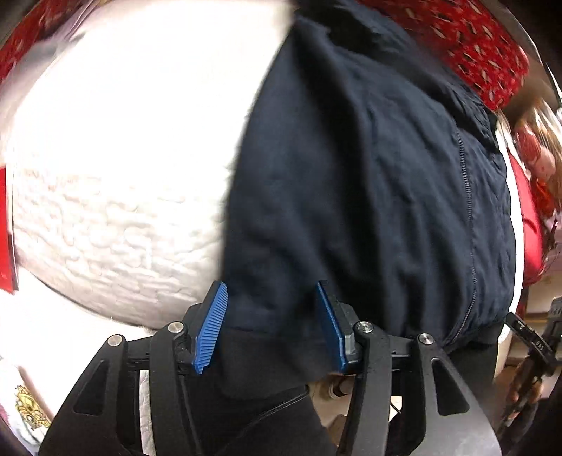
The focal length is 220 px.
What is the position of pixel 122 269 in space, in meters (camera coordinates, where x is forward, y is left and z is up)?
(0.103, 0.086, -0.022)

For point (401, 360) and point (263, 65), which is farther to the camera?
point (263, 65)

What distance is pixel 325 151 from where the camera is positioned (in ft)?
0.47

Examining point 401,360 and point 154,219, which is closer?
point 401,360

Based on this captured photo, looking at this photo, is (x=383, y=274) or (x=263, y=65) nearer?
(x=383, y=274)

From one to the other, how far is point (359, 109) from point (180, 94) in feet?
0.47

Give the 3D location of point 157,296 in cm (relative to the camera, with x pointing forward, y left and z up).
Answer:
(10.7, 6.3, -3.7)

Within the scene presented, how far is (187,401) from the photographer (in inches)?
1.76

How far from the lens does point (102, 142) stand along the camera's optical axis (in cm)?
11.7

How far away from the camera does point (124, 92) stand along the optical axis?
130mm

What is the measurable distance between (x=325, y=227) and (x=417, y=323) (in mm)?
107

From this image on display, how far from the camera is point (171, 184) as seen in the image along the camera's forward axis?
4.77 inches

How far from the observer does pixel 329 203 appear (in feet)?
0.44

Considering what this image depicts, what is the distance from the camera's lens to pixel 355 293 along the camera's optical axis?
126 millimetres

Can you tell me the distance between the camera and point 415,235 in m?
0.14

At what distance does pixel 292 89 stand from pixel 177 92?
3.76 inches

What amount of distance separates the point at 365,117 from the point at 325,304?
0.15 metres
